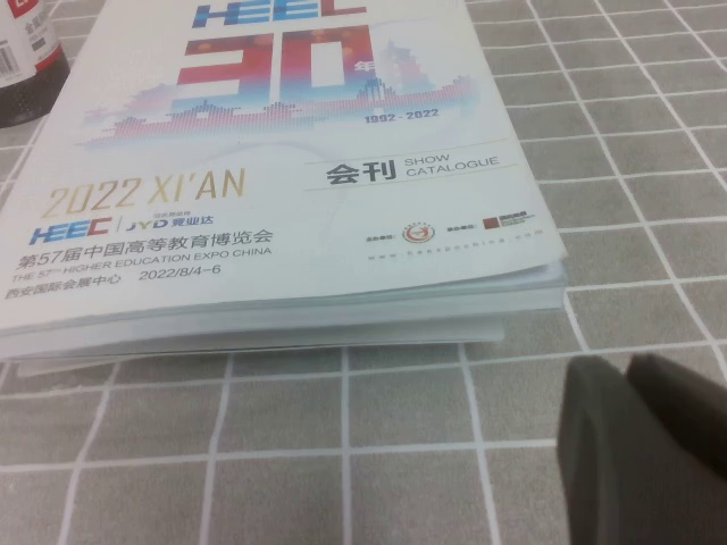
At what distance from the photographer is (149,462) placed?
25.1 cm

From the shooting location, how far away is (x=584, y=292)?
0.30 m

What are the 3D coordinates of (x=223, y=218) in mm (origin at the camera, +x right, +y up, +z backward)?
(-50, 24, -263)

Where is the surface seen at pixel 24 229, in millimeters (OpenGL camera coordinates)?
(-128, 20, -269)

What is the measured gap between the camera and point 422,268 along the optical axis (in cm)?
23.2

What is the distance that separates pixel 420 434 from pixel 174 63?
0.24 m

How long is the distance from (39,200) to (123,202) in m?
0.04

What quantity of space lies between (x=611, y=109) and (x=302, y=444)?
0.28 metres

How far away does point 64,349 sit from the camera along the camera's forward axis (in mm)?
237

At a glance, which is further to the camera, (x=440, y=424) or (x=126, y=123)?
(x=126, y=123)

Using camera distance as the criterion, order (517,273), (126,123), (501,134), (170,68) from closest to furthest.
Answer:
(517,273) → (501,134) → (126,123) → (170,68)

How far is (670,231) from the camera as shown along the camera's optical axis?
32.5cm

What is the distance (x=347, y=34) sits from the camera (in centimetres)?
37.1

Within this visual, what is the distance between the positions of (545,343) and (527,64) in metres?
0.25

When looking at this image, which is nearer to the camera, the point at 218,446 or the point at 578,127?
the point at 218,446

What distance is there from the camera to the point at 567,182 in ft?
1.18

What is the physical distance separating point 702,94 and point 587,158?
101mm

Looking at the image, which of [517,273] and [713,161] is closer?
[517,273]

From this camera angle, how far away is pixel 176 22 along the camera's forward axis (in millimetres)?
399

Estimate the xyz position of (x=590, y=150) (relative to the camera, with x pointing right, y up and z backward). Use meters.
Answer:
(0.129, 0.071, -0.378)

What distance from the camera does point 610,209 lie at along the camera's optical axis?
33.9 cm

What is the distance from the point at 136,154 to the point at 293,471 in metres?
0.15

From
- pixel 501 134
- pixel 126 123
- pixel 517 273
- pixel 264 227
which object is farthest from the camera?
pixel 126 123
